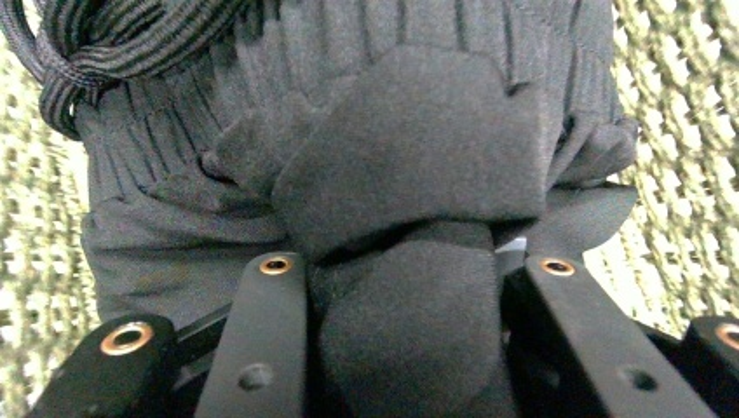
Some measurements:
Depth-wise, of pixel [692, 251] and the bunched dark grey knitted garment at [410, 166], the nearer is the bunched dark grey knitted garment at [410, 166].
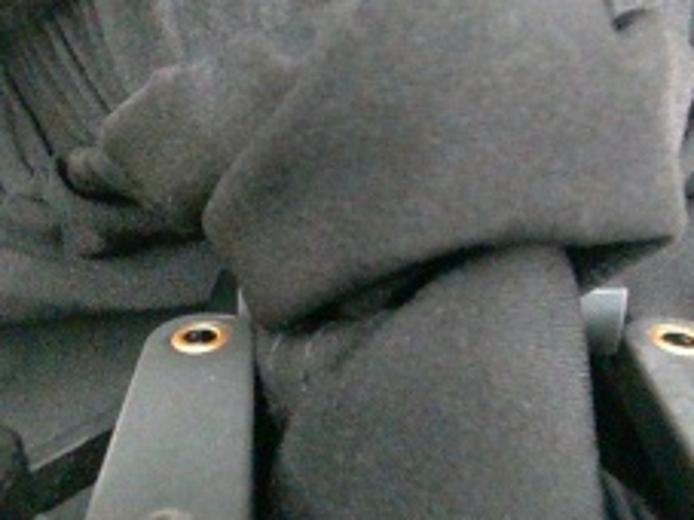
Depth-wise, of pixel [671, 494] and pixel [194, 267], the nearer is pixel [671, 494].
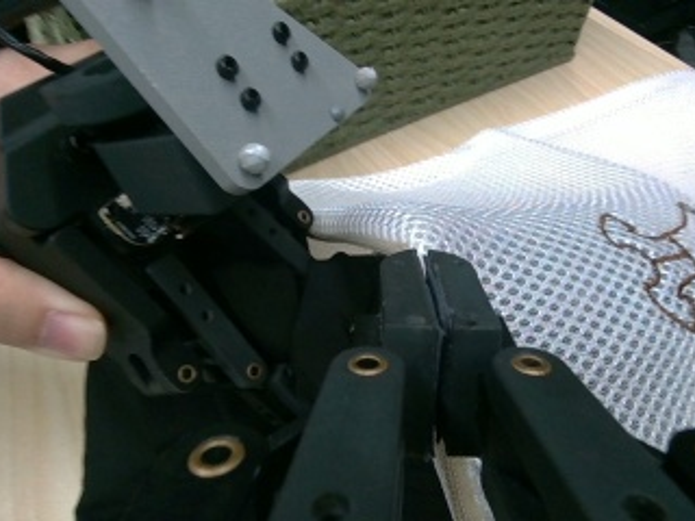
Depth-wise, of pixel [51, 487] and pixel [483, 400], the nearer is pixel [483, 400].
